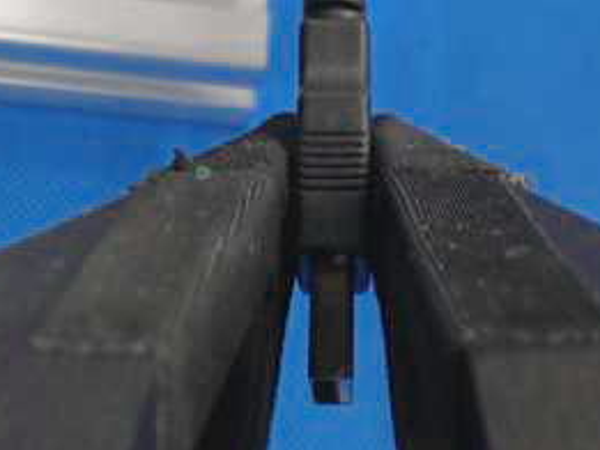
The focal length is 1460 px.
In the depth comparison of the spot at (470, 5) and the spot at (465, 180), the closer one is the spot at (465, 180).
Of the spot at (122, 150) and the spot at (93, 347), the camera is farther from the spot at (122, 150).
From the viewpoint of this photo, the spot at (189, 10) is 25cm away.
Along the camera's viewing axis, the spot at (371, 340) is 27cm out.
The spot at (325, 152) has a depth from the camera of 15cm.
